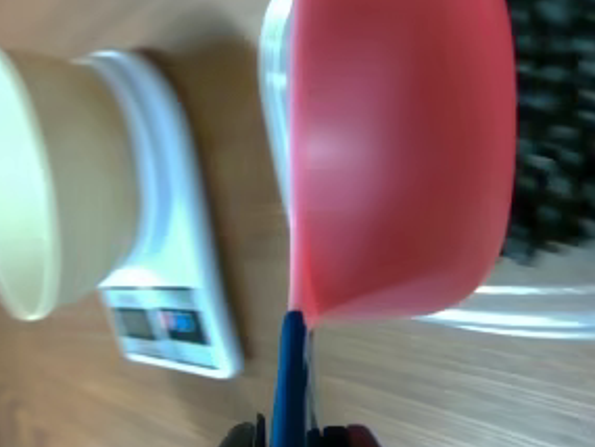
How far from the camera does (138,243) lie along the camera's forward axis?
1.358 feet

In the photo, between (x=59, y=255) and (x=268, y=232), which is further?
(x=268, y=232)

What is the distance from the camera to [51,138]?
1.141 ft

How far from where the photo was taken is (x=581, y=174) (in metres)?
0.179

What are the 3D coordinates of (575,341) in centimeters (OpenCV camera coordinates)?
(10.1, 4.3, 24.4)

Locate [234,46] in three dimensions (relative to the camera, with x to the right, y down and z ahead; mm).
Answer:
(-34, -97, 370)

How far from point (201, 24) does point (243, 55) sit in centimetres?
4.4

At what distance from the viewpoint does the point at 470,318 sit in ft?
0.919

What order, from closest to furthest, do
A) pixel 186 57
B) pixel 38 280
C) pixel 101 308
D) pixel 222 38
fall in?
pixel 222 38 → pixel 186 57 → pixel 38 280 → pixel 101 308

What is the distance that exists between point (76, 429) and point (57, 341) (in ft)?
0.323

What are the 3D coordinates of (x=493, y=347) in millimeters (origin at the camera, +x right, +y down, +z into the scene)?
(80, 50, 274)

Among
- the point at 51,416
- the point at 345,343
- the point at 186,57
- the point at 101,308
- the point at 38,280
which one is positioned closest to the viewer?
the point at 345,343

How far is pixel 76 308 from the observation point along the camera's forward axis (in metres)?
0.661

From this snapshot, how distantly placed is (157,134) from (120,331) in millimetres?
197

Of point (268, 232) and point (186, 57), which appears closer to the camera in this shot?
point (268, 232)

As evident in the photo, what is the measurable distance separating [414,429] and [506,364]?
0.231 ft

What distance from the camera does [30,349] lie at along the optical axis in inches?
32.32

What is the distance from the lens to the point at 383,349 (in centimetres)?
32.7

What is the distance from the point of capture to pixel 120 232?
1.282 ft

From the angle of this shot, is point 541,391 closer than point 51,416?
Yes

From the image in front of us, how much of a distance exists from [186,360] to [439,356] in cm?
20.9

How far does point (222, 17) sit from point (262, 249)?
5.18 inches

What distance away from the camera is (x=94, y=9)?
0.496m
